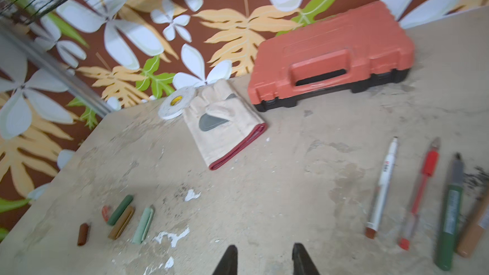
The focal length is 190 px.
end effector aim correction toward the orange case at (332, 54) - right: 4.5 in, then up: 3.1 in
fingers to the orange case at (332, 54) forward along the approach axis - 11.4 in
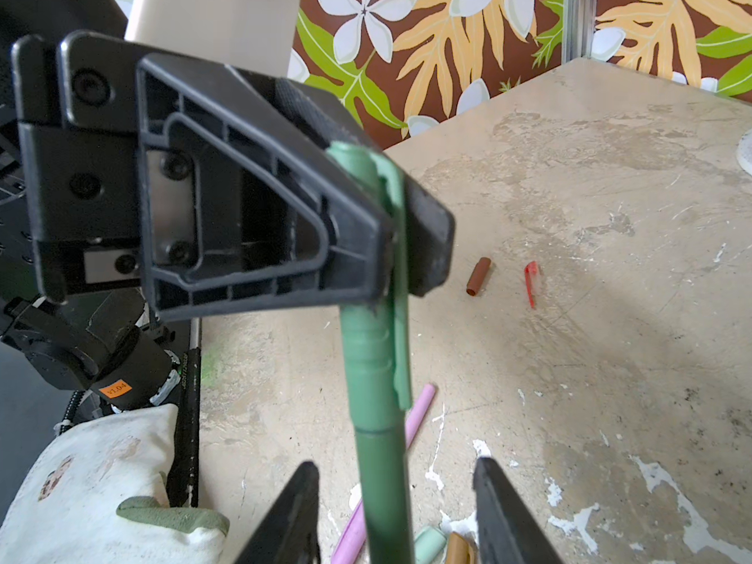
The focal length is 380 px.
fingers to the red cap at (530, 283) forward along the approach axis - 10.0 in
